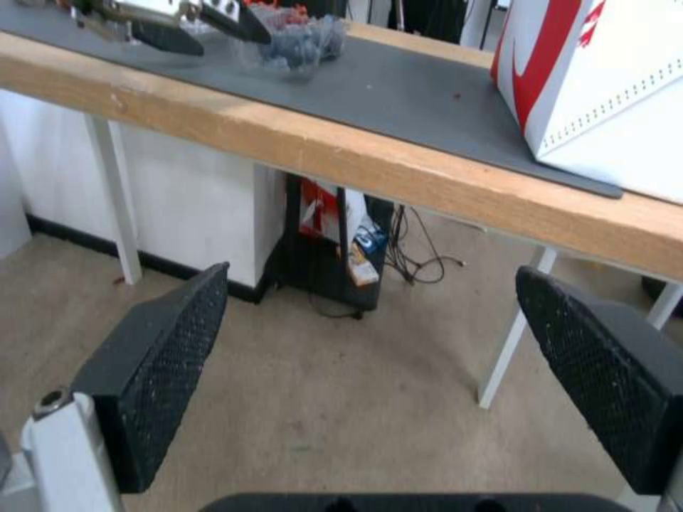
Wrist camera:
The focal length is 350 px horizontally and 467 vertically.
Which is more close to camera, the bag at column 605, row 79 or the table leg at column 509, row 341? bag
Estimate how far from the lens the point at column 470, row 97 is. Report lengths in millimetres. 421
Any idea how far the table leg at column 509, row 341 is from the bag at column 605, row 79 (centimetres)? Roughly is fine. 85
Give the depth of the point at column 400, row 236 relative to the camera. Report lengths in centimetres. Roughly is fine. 173
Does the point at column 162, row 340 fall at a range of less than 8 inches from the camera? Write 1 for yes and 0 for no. 1
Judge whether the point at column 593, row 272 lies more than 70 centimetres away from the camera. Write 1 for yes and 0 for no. 1
